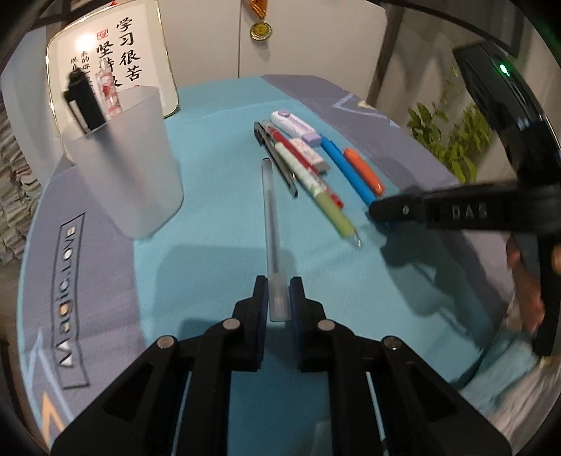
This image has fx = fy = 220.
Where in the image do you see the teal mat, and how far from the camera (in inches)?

(217, 140), 8.7 inches

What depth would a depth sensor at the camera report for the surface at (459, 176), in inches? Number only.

17.3

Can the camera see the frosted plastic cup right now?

yep

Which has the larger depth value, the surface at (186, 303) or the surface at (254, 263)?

surface at (254, 263)

